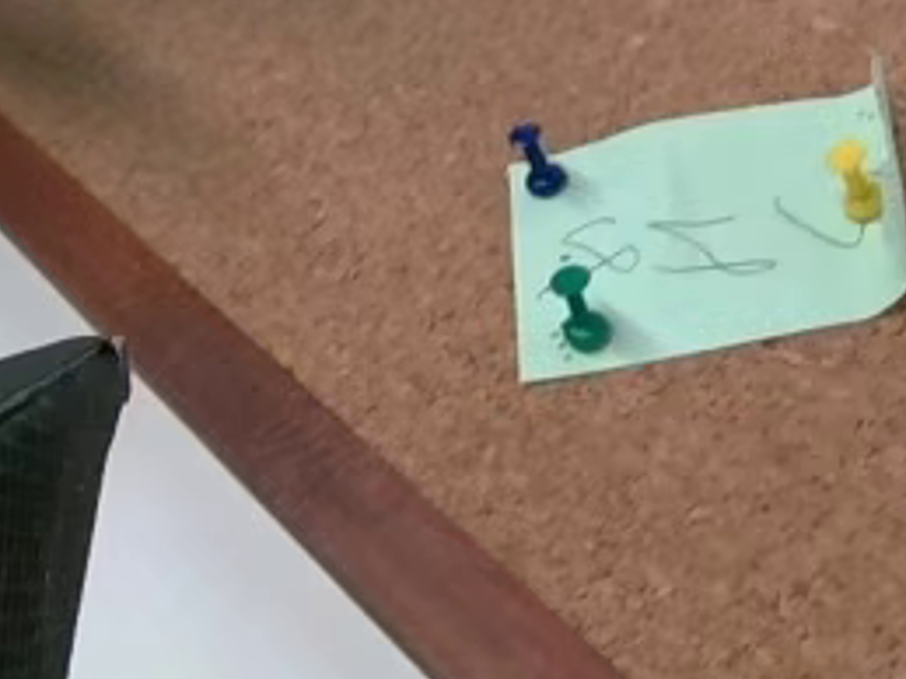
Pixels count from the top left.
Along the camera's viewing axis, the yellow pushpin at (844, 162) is 22.1 centimetres out.
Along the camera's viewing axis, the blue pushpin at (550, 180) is 25.0 centimetres out.
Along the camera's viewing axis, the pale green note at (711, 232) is 23.3 centimetres out.
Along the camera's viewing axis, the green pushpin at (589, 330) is 22.5 centimetres out.
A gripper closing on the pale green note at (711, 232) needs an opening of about 6.6 centimetres.
